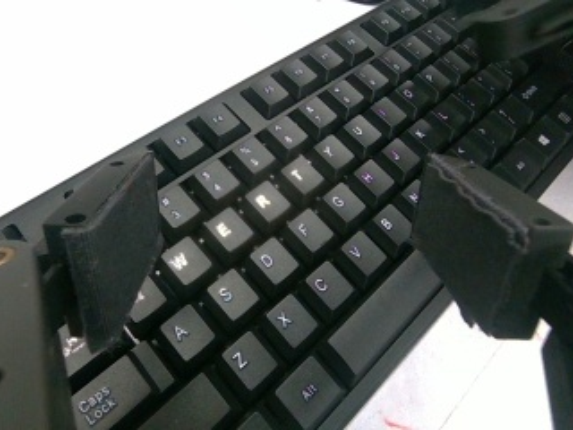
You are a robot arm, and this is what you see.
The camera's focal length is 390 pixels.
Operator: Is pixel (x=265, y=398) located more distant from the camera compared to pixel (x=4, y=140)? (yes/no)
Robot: no
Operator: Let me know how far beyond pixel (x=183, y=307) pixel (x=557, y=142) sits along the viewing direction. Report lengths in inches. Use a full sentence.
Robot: Depth-wise, pixel (x=557, y=142) exceeds pixel (x=183, y=307) by 2.6 in.
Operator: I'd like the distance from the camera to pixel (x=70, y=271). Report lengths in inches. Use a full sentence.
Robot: The camera sees pixel (x=70, y=271) at a depth of 2.7 in.
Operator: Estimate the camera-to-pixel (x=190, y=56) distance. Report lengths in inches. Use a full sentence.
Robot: The camera is separated from pixel (x=190, y=56) by 8.0 in.
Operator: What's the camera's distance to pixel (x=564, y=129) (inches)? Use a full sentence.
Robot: From the viewpoint of this photo, pixel (x=564, y=129) is 7.9 in away.
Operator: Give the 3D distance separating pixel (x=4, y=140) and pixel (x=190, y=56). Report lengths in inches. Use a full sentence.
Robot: The distance of pixel (x=4, y=140) from pixel (x=190, y=56) is about 3.9 in.
